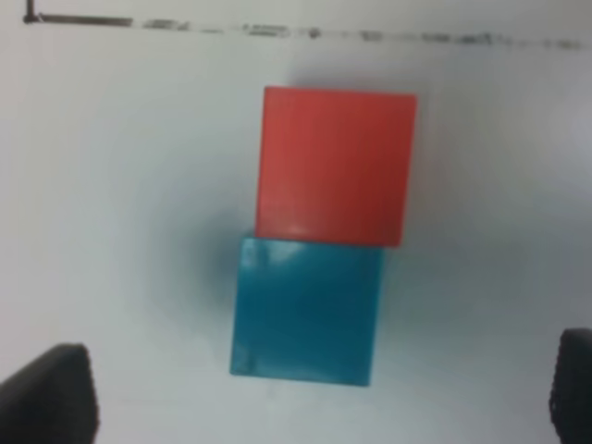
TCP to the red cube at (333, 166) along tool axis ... 2in
